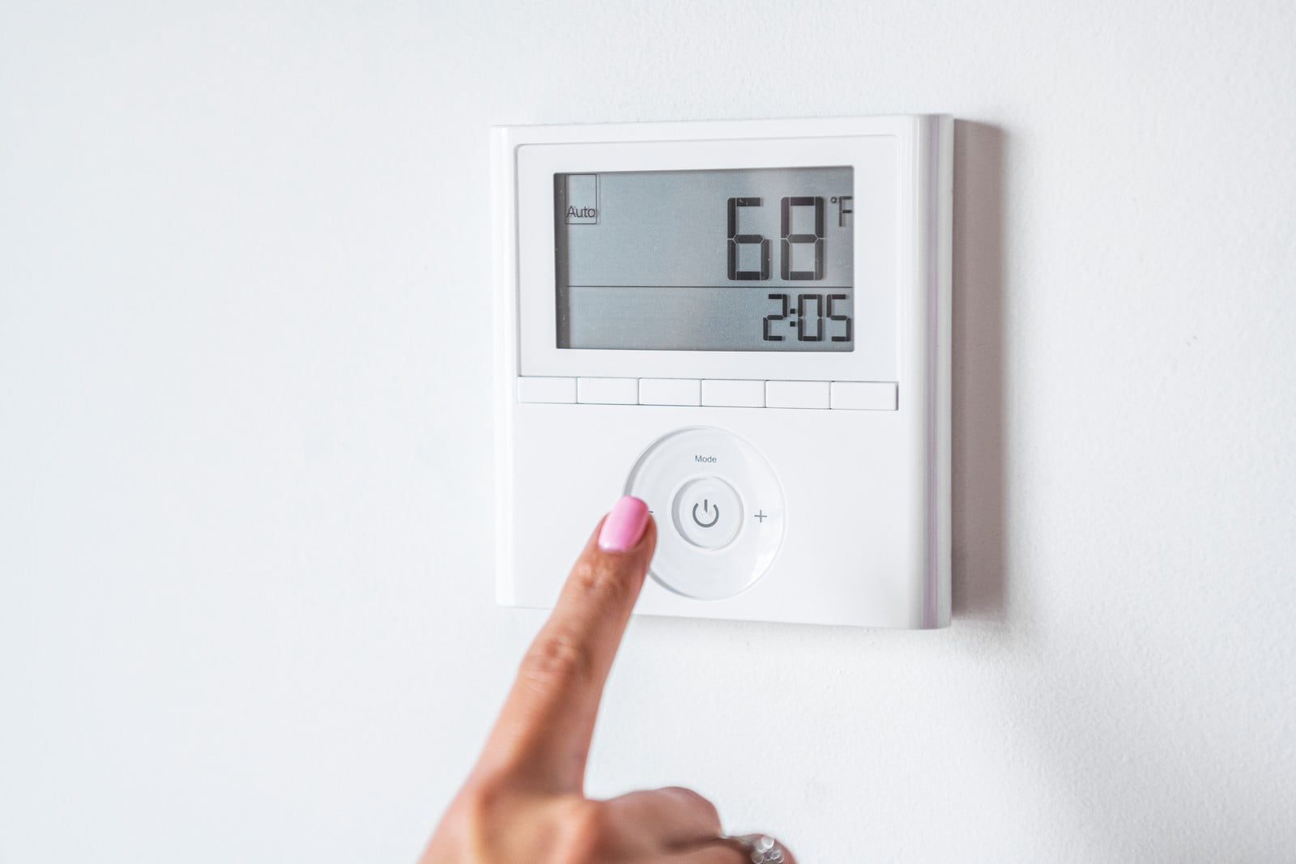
**What's the actual width across the white thermostat housing? Measure in mm. Just the number.**
102

**Do you know how wide the round dial on thermostat near 709,511 is? Measure in mm. Just the number.**
37

**Give me a length estimate for the row of small buttons. Measure in mm. Just the number.**
80

